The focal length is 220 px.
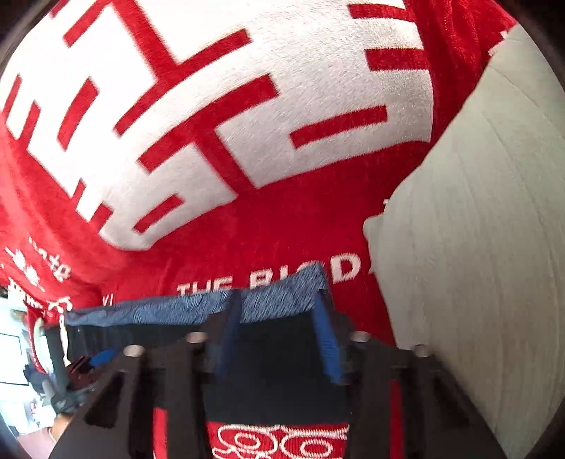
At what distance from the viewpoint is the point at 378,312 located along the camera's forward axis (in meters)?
0.186

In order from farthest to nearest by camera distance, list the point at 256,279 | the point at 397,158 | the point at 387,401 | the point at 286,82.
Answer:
the point at 256,279
the point at 397,158
the point at 286,82
the point at 387,401

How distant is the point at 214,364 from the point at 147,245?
24.4 centimetres

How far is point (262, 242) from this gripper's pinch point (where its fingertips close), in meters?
0.128

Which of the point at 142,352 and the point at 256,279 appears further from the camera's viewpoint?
the point at 256,279

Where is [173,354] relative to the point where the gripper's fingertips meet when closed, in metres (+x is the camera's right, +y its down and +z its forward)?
(-0.040, 0.005, -0.065)

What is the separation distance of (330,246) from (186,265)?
7.85 inches

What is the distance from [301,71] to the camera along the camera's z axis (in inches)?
4.36

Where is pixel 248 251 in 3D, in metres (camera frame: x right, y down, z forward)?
(-0.036, 0.015, 0.256)

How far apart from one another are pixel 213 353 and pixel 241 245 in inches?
7.66

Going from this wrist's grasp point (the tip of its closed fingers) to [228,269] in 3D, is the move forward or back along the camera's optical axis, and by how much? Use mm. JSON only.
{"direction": "forward", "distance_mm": 132}

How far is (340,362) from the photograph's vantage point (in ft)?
0.214

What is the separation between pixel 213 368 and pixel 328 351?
1.79 inches

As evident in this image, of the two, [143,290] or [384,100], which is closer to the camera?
[384,100]

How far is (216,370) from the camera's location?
0.205 ft

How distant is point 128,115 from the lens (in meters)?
0.107

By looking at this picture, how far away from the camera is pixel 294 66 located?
0.351 feet

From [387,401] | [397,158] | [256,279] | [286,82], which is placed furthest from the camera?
[256,279]

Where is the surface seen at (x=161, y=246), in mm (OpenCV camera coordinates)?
(-159, 10, 263)

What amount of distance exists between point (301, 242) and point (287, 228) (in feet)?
0.072

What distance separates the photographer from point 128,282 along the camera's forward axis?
13.88 inches

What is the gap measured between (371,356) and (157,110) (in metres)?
0.182

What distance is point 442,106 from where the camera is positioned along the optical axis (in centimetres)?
12.5

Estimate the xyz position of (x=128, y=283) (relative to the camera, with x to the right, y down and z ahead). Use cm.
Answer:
(-30.1, 8.9, 35.2)

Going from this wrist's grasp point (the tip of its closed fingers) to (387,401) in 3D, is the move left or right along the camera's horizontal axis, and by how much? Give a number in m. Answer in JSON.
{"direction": "right", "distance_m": 0.031}

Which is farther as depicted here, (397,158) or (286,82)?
(397,158)

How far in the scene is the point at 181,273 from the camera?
0.957ft
